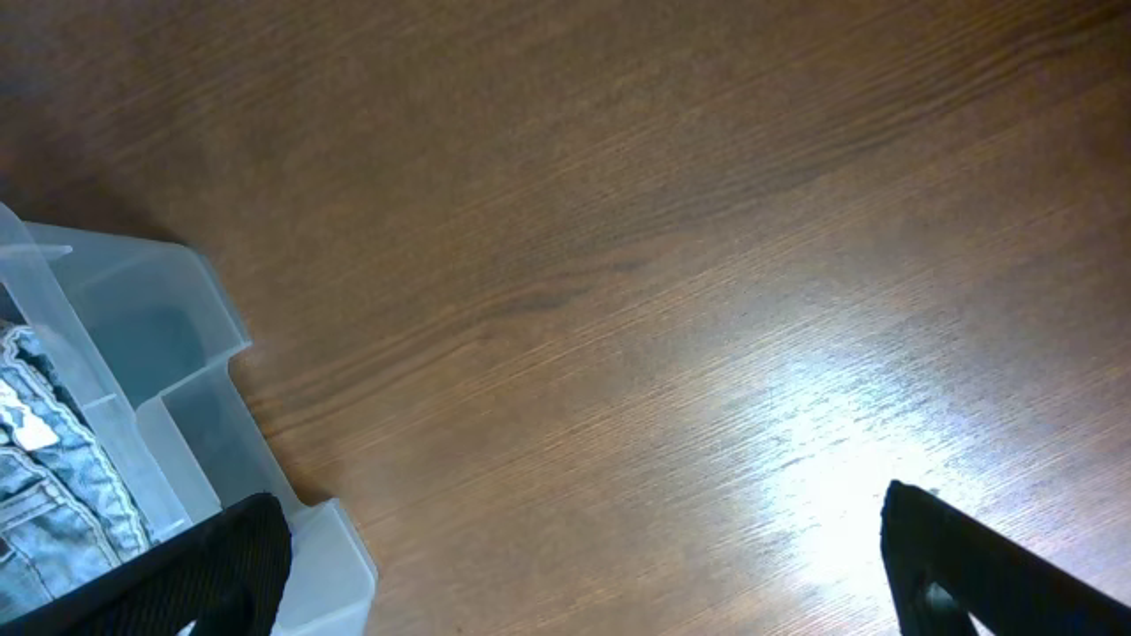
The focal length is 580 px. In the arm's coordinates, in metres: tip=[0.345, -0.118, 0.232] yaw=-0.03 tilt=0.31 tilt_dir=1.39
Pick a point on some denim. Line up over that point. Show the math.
Denim: at (57, 553)
Going straight down, the gripper lands at: (542, 327)
Offset right in the picture: about -0.205 m
Offset up in the picture: about -0.083 m
Picture right, in the arm's axes = (cos(yaw), sin(yaw)) = (cos(-0.03), sin(-0.03)) = (1.000, -0.030)
Picture up, in the arm's axes = (-sin(yaw), cos(yaw)) = (0.030, 1.000)
Move = offset right * picture right + offset up * picture up = -0.205 * (1.000, -0.030) + (-0.083) * (0.030, 1.000) = (-0.207, -0.077) m
Target = tip + move = (0.345, -0.118) + (-0.207, -0.077) = (0.138, -0.195) m
Distance to move = sqrt((-0.207)^2 + (-0.077)^2) = 0.221 m
Lined up before the move (within 0.02 m)? 0.221 >= 0.02, so no
